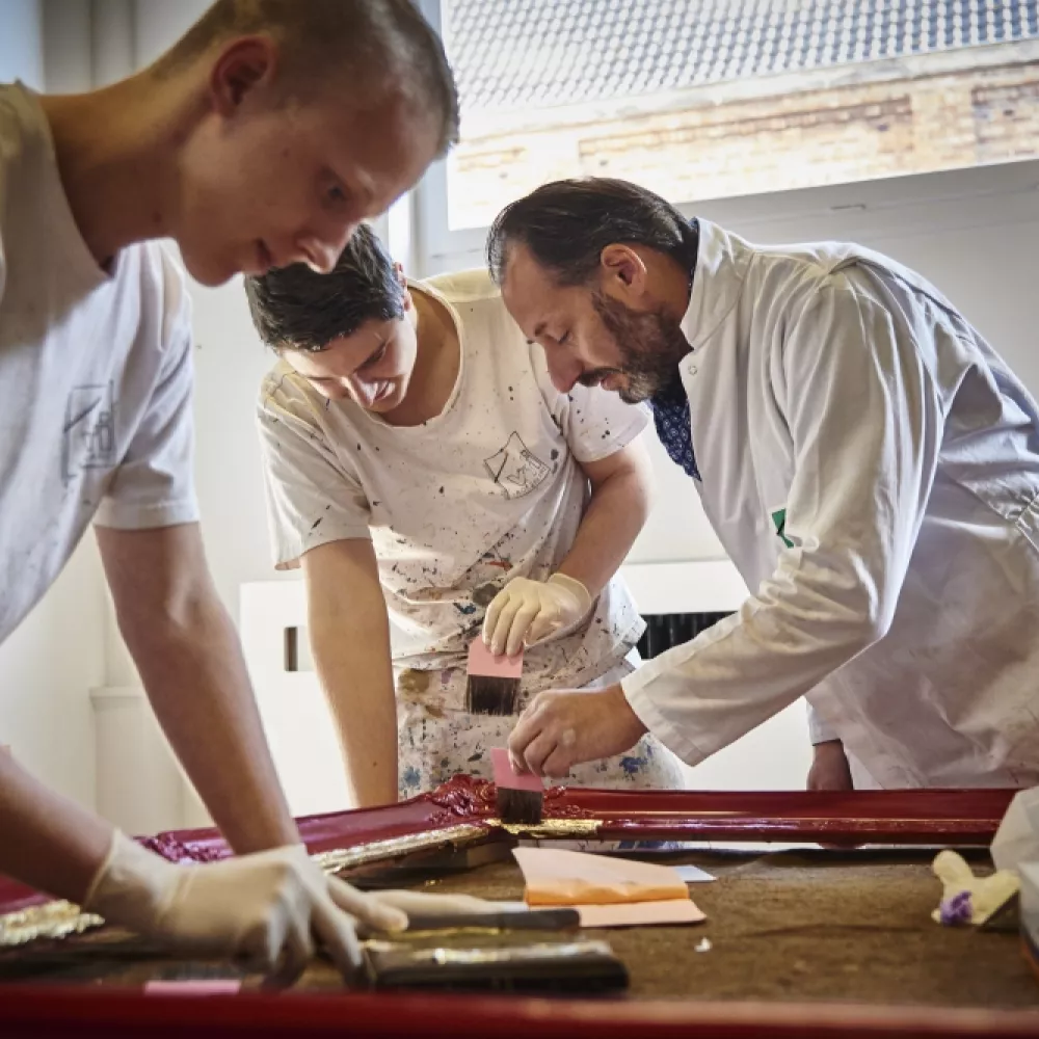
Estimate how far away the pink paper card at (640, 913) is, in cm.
80.8
